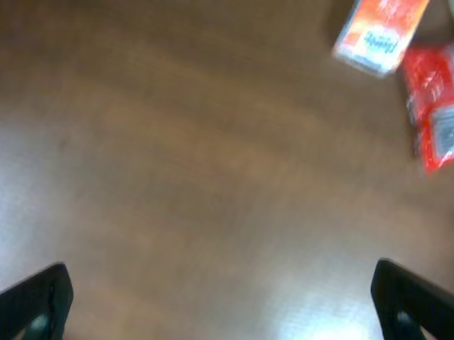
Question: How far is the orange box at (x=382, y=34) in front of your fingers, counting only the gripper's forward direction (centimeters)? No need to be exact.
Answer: I'd say 21 cm.

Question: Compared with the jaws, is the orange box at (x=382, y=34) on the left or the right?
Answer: My answer: right.

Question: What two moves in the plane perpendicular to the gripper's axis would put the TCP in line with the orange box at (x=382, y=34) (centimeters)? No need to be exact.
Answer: Go 14 cm right and 6 cm up.

